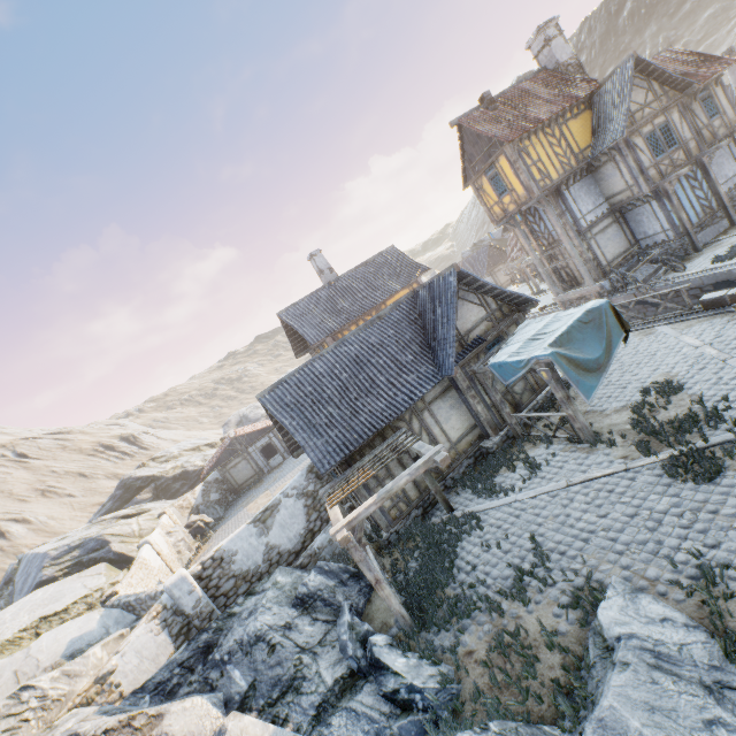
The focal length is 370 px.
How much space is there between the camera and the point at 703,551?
6.36 metres

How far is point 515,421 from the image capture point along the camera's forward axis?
13.1 metres

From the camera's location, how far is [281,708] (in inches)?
285

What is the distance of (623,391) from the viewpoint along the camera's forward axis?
1191 centimetres

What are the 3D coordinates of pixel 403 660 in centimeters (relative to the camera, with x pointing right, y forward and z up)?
(73, 769, -612)

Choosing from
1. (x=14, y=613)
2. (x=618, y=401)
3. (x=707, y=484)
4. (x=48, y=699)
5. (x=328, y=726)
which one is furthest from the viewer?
(x=14, y=613)

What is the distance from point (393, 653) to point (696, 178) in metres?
25.6

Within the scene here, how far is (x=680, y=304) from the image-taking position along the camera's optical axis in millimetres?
17688

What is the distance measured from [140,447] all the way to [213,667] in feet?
227

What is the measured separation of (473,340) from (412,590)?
8517 mm

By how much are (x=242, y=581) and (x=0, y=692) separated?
21.5 feet

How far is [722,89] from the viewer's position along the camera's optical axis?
2033cm

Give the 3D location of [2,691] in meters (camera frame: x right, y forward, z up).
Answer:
(-10.10, 10.18, -8.95)

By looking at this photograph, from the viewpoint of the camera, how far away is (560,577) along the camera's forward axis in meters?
7.49

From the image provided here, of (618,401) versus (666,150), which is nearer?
(618,401)

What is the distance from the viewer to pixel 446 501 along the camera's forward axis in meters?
11.6

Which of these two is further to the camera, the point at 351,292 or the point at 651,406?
the point at 351,292

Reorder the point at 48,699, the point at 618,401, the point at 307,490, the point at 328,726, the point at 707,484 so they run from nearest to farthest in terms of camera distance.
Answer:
the point at 328,726
the point at 707,484
the point at 48,699
the point at 618,401
the point at 307,490

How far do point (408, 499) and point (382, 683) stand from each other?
213 inches

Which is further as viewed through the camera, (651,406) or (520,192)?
(520,192)

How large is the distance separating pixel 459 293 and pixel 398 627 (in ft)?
35.1

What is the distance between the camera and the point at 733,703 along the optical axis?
4.41m

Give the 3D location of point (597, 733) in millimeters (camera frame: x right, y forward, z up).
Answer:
(2830, 4539, -4504)
